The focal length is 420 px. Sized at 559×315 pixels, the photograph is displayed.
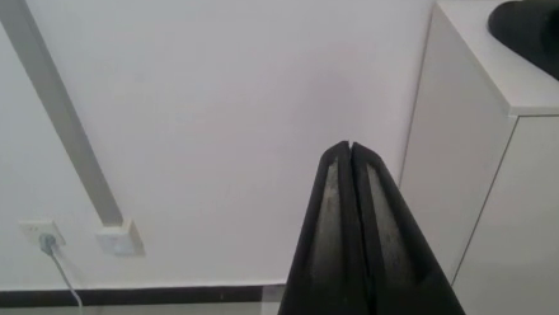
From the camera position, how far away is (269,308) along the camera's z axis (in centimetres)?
93.7

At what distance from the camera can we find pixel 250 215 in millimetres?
787

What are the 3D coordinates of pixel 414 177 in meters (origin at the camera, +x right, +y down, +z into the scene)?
(0.208, 0.030, 0.626)

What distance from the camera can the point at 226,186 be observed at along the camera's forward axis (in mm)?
738

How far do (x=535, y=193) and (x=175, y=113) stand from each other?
48.9 cm

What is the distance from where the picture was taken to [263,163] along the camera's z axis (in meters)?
0.703

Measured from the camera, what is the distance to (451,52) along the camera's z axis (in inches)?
17.93

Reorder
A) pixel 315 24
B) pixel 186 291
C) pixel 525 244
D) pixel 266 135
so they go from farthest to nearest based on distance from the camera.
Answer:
pixel 186 291 → pixel 266 135 → pixel 315 24 → pixel 525 244

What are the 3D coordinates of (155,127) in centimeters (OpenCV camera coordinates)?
(-18.8, -4.5, 66.2)

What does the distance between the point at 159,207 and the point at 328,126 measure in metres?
0.349

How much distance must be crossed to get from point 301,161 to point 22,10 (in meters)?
0.427

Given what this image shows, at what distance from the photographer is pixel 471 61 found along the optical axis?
403 mm

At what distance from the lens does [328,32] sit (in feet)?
1.828

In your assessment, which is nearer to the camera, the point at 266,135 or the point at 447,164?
the point at 447,164

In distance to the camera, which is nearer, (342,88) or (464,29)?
(464,29)

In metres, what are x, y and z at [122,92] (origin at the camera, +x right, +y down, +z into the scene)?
(-0.222, -0.093, 0.623)

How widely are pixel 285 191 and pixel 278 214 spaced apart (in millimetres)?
61

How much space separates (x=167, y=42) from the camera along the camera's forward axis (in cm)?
57.4

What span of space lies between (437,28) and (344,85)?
0.495 ft

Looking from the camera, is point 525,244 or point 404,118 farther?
point 404,118

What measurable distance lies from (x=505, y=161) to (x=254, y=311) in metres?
0.735

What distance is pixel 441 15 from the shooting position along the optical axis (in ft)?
1.605

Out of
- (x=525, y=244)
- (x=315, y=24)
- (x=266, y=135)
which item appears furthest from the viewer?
(x=266, y=135)
